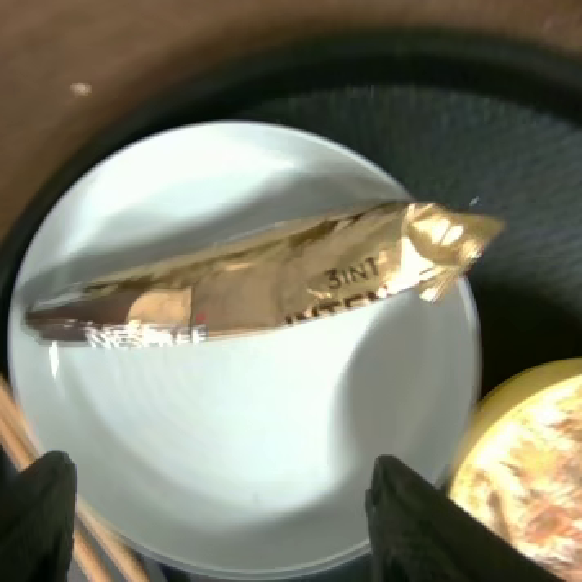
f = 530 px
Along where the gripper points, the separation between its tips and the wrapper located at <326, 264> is 0.096 m.
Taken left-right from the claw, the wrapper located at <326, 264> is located 0.036 m right.
